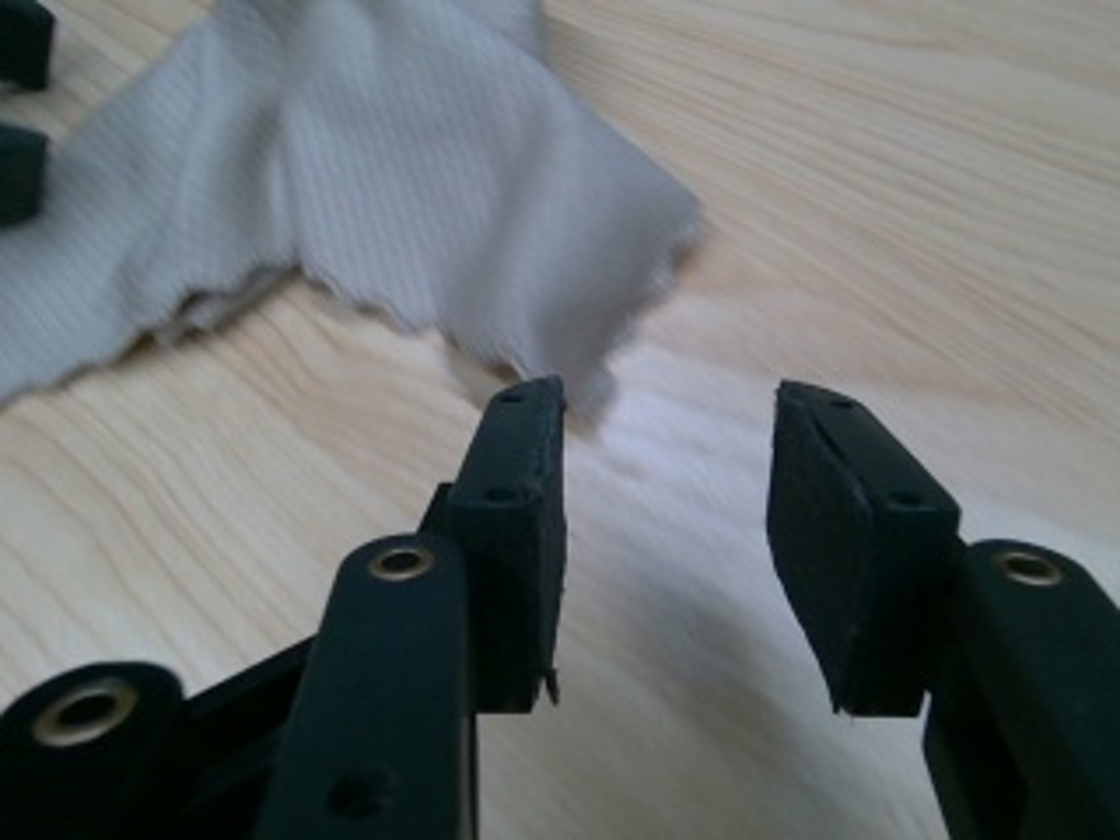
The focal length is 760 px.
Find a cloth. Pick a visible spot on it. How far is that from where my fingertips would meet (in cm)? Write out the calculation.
Where the fingertips would meet: at (667, 478), depth ≈ 11.2 cm
Cloth: at (355, 141), depth ≈ 17.2 cm
Forward = object depth - fingertip depth = 17.2 - 11.2 = 6.0 cm
Right of the fingertips ≈ -6.6 cm
Down from the fingertips ≈ -7.2 cm
Total distance = √(forward² + right² + down²) = √(6.0² + (-6.6)² + (-7.2)²) = 11.5 cm
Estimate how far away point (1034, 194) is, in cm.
17.2
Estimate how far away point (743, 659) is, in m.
0.124
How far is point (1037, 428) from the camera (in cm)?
14.2
